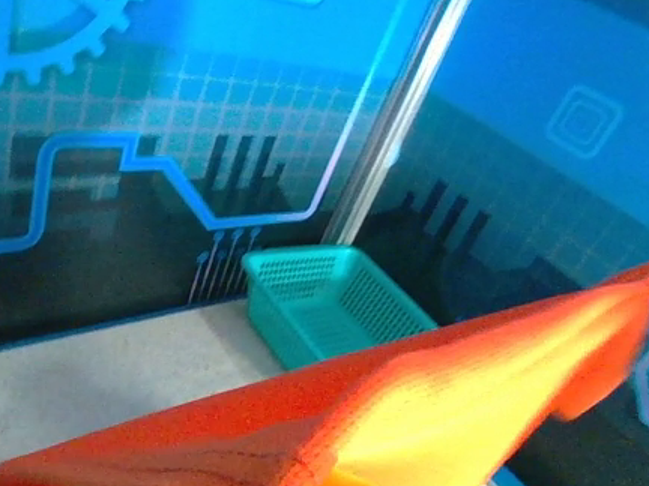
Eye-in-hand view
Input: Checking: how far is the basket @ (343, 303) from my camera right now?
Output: 1.064 meters
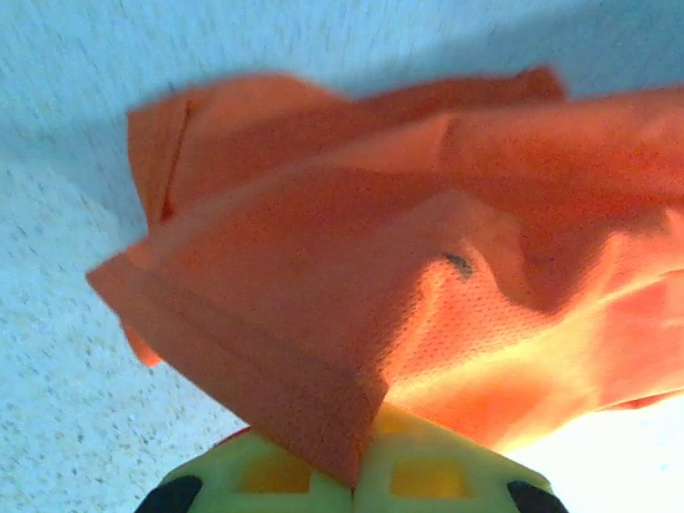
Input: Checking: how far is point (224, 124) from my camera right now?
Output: 0.281 meters
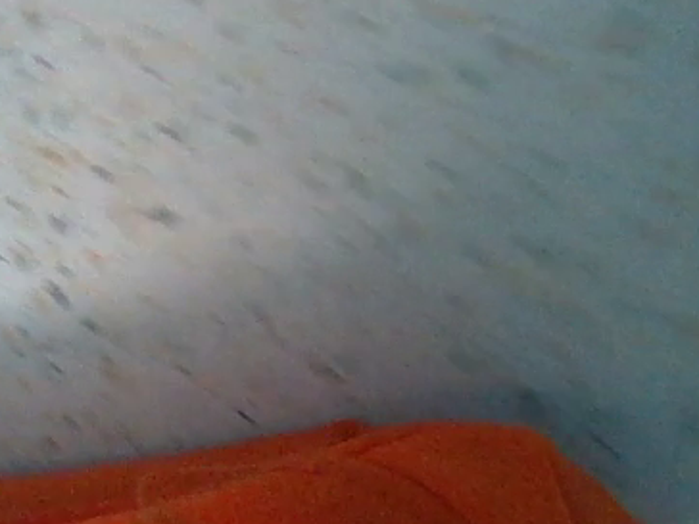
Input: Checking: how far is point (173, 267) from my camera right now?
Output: 0.109 meters
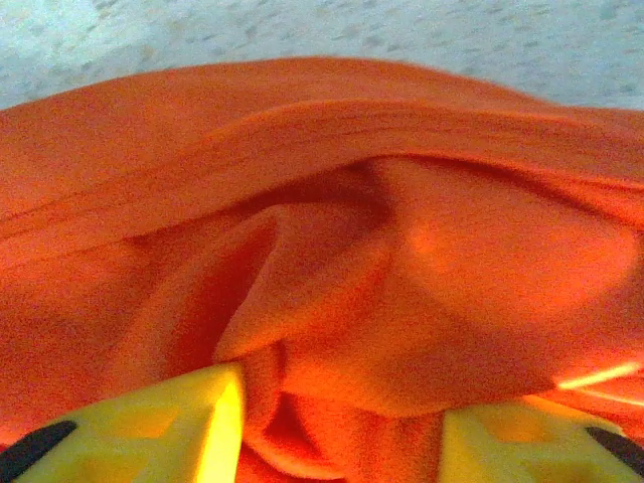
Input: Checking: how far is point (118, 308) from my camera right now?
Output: 0.104 meters
